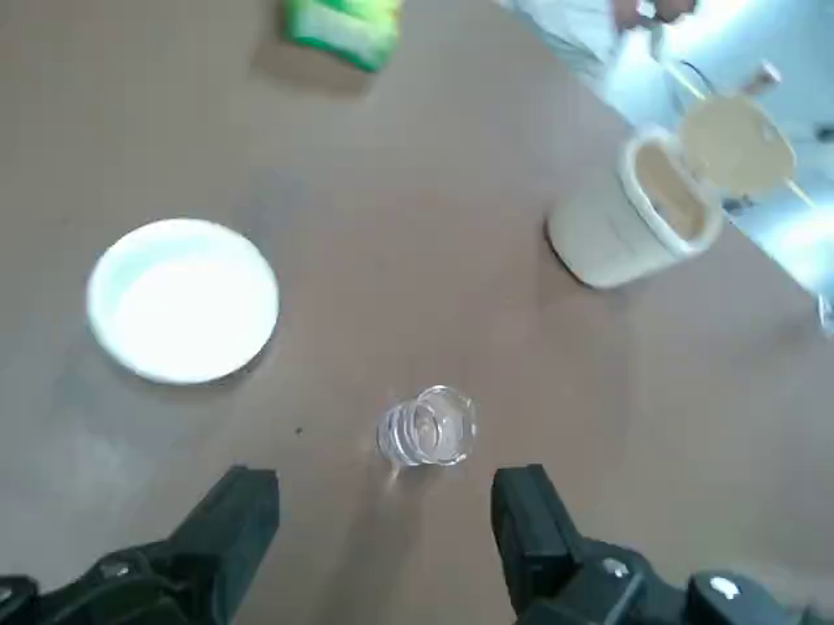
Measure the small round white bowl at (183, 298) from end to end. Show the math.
True size ≈ 12.0 cm
Opposite edges: (183, 219), (183, 384)
Apparent size = 384 - 219 = 165 px
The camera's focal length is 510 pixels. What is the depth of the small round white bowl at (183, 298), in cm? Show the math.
Depth = focal length · true size / apparent size = 510 · 12.0 / 165 = 37.1 cm
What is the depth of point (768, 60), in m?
3.099
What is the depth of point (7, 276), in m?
0.346
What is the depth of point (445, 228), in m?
0.536
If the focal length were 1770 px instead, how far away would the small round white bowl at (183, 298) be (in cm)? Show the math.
Depth = focal length · true size / apparent size = 1770 · 12.0 / 165 = 128.7 cm
